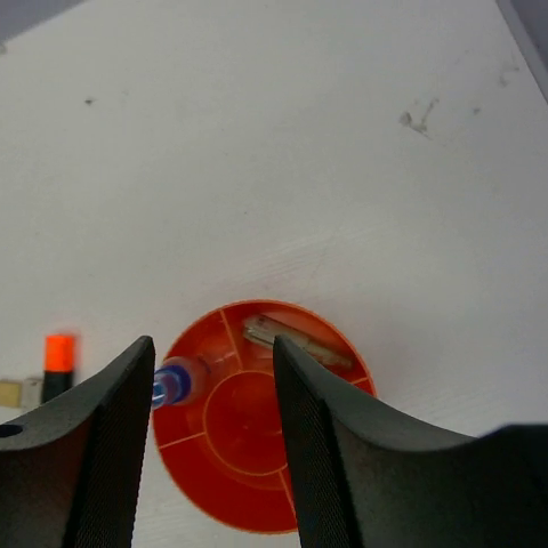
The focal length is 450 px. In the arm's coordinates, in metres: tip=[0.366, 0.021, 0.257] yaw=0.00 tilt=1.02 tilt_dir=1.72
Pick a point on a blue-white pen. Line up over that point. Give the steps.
Blue-white pen: pixel (180, 380)
Spot straight below the gripper: (286, 337)
Error right in the image ≈ -0.049 m
Error up in the image ≈ -0.025 m
Image right, in the arm's axes = (cos(yaw), sin(yaw)) = (cos(0.00), sin(0.00)) = (1.000, 0.000)
Image up, in the arm's axes = (-sin(yaw), cos(yaw)) = (0.000, 1.000)
Move = error right × image right + error up × image up = -0.049 × (1.000, 0.000) + (-0.025) × (0.000, 1.000) = (-0.049, -0.025) m
Target = tip + move = (0.366, 0.021) + (-0.049, -0.025) = (0.317, -0.004) m
Distance to move = √((-0.049)² + (-0.025)²) = 0.055 m
Already lined up (within 0.02 m)? 0.055 ≥ 0.02, so no
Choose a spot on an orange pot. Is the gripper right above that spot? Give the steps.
Orange pot: pixel (187, 458)
Spot straight below the gripper: (286, 337)
Error right in the image ≈ -0.062 m
Error up in the image ≈ -0.084 m
Image right, in the arm's axes = (cos(yaw), sin(yaw)) = (cos(0.00), sin(0.00)) = (1.000, 0.000)
Image up, in the arm's axes = (-sin(yaw), cos(yaw)) = (0.000, 1.000)
Move = error right × image right + error up × image up = -0.062 × (1.000, 0.000) + (-0.084) × (0.000, 1.000) = (-0.062, -0.084) m
Target = tip + move = (0.366, 0.021) + (-0.062, -0.084) = (0.304, -0.063) m
Distance to move = √((-0.062)² + (-0.084)²) = 0.104 m
Lined up (within 0.02 m)? 0.104 ≥ 0.02, so no
